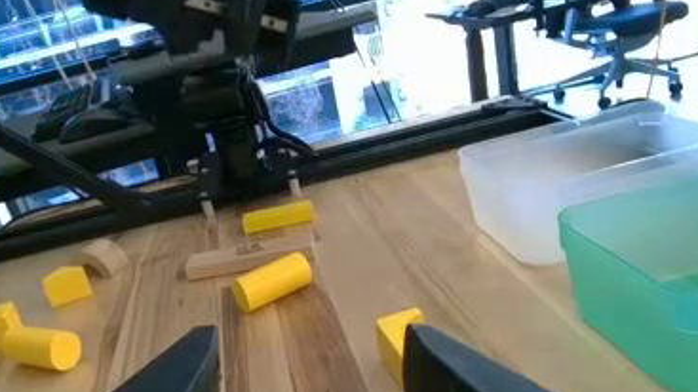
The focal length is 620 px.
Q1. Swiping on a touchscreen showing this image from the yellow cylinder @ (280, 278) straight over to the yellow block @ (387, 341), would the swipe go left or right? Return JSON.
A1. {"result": "right"}

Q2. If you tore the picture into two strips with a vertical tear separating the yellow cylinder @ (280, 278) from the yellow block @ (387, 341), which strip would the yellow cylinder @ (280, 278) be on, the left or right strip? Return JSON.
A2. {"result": "left"}

